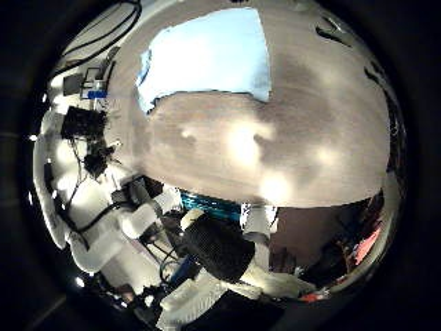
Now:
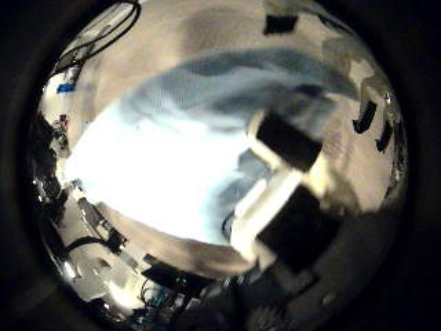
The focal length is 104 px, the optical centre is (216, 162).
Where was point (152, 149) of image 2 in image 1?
[187, 82]
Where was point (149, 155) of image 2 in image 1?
[186, 85]
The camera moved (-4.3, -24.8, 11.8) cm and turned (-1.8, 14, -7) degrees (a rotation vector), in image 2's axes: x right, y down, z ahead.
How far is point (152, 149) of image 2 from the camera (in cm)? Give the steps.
Same point in image 1: (187, 82)
Lens distortion: too large to triangulate
Depth by eye ≈ 10.9 cm
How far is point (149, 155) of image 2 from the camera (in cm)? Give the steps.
Same point in image 1: (186, 85)
Lens distortion: too large to triangulate
Depth by eye ≈ 11.0 cm
